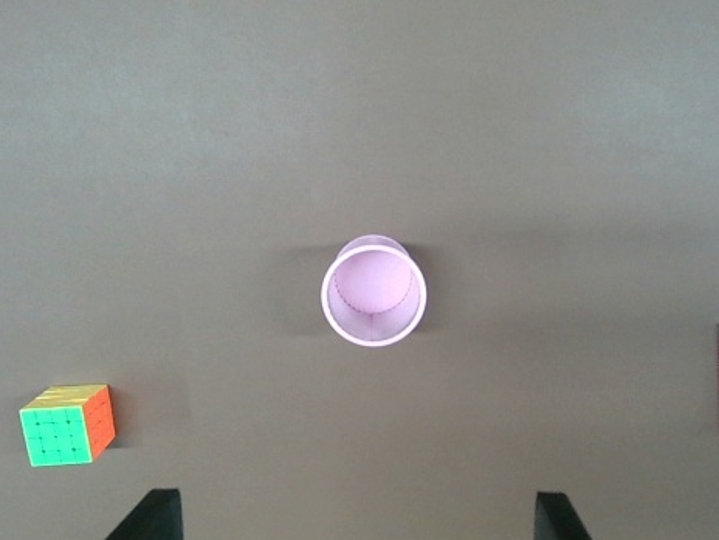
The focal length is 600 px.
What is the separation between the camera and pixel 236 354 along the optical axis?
627mm

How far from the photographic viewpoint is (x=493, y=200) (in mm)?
597

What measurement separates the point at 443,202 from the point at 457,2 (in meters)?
0.185

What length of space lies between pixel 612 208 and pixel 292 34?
355 millimetres

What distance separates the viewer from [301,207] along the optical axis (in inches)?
23.63

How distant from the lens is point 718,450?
25.32 inches

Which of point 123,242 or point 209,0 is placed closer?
point 209,0

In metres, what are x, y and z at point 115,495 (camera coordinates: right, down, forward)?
(-0.266, 0.246, 0.656)

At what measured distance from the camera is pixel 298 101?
583 millimetres

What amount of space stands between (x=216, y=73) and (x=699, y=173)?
0.485 metres

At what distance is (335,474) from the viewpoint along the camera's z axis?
649mm

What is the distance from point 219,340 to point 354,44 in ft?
1.049

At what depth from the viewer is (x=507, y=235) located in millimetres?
603

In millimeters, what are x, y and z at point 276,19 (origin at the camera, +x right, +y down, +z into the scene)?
(-76, -230, 570)

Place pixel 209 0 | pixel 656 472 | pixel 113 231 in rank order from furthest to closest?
pixel 656 472 > pixel 113 231 > pixel 209 0

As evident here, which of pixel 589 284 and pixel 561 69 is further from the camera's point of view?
pixel 589 284

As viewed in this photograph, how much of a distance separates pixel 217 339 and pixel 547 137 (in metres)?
0.389

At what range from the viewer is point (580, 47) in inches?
22.45

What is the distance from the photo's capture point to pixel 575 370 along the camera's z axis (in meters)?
0.628

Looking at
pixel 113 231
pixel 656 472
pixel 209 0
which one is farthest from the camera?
pixel 656 472

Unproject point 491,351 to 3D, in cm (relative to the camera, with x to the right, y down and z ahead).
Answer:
(14.0, 8.6, 62.4)

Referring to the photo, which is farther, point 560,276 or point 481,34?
point 560,276

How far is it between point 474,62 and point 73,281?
44.8cm
